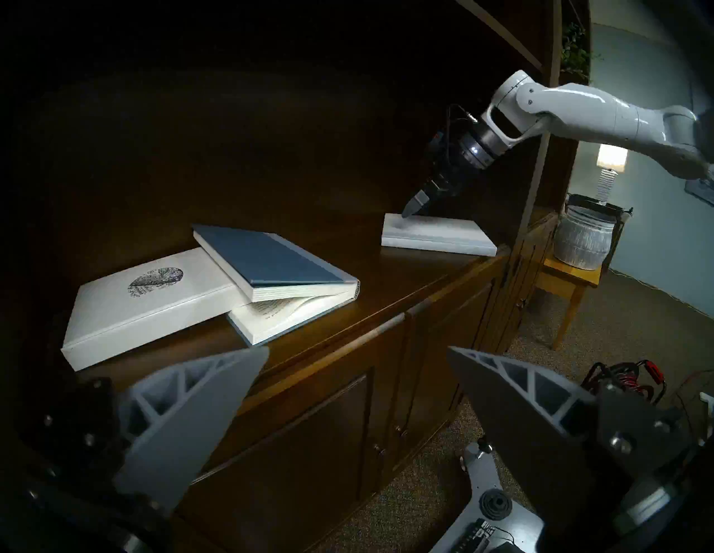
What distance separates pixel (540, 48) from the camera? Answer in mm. 434 millimetres, roughly.
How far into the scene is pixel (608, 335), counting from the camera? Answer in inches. 58.8 inches or so.
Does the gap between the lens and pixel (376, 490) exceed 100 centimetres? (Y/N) N
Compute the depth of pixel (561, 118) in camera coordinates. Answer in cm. Around 35.2 centimetres.
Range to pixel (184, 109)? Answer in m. It's roughly 0.344 metres from the lens.
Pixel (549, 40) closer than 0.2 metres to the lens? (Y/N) N
